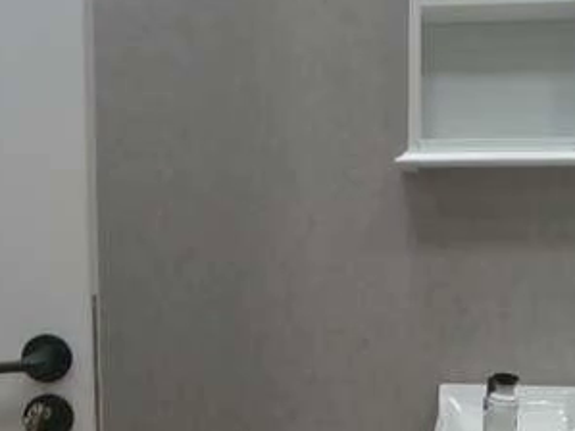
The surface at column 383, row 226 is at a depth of 1.3 metres.
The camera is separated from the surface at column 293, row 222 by 1.4 metres.
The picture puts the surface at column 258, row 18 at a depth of 1.4 metres.
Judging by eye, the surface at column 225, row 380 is 1.4 metres from the camera.
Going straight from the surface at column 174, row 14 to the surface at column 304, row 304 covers 0.6 metres.
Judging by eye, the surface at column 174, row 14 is 1.4 metres from the camera.
